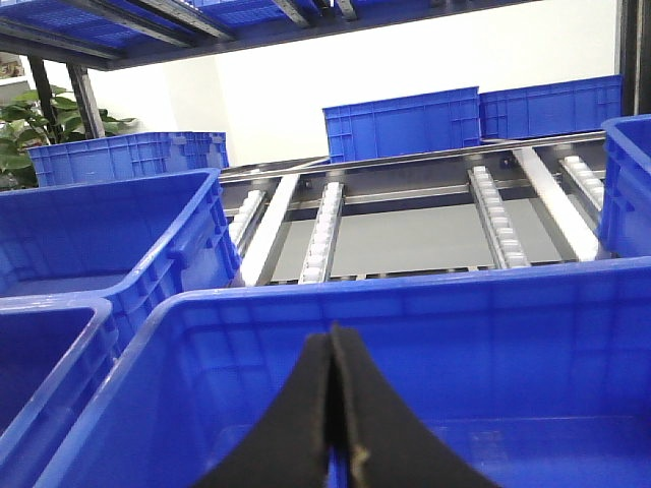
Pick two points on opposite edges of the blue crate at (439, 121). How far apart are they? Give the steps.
Real span ≈ 42.4 cm
Opposite edges: (328, 136), (478, 115)
Span in pixels = √((478 − 328)² + (136 − 115)²) = 151 px
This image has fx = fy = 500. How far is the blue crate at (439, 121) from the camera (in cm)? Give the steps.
Distance from the camera = focal length × real span ÷ span in pixels = 500 × 42.4 ÷ 151 = 140.4 cm
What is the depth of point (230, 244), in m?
0.760
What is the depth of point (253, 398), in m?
0.491
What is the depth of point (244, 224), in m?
0.974
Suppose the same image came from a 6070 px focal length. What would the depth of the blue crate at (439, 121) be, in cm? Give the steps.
Distance from the camera = focal length × real span ÷ span in pixels = 6070 × 42.4 ÷ 151 = 1704.4 cm
